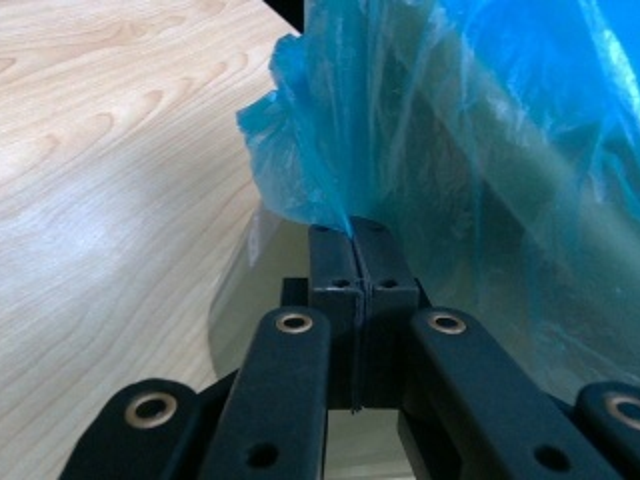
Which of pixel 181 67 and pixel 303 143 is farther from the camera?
pixel 181 67

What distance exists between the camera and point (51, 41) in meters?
0.288

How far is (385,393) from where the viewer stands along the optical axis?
0.281 ft

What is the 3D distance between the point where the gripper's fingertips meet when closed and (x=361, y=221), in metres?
0.014

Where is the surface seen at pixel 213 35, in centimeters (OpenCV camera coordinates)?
(-9.8, -18.8, 39.0)

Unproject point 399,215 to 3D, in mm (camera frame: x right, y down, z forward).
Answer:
(22, -7, 121)

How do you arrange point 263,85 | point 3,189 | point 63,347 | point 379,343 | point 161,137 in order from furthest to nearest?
point 263,85 → point 161,137 → point 3,189 → point 63,347 → point 379,343

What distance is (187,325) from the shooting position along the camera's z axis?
23.3 centimetres

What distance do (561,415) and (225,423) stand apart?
0.135 feet

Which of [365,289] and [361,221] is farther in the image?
[361,221]

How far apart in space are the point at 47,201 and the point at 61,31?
150mm

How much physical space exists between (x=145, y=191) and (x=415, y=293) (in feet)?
0.739

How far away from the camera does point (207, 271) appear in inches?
10.15

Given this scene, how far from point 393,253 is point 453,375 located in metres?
0.039

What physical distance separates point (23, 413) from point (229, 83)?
0.284m

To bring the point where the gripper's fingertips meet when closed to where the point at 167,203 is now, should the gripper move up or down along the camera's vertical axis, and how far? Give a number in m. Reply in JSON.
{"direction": "up", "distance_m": 0.030}

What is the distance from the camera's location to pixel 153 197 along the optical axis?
0.265 metres

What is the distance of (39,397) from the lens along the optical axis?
18.2 cm

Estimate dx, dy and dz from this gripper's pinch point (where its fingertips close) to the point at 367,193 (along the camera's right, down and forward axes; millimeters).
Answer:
(7, -20, 10)

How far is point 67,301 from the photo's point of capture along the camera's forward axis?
20.8 cm

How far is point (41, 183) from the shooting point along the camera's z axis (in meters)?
0.232

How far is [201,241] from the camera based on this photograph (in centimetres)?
26.6

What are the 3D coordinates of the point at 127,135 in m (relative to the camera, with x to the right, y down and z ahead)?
(-0.128, -0.069, 0.280)

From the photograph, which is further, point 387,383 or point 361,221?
point 361,221

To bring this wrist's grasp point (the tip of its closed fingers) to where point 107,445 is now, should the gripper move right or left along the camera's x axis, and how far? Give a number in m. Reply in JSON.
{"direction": "left", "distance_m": 0.031}

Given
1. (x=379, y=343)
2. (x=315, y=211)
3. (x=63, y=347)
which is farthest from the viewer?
(x=63, y=347)

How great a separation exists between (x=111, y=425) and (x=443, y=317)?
0.176 feet
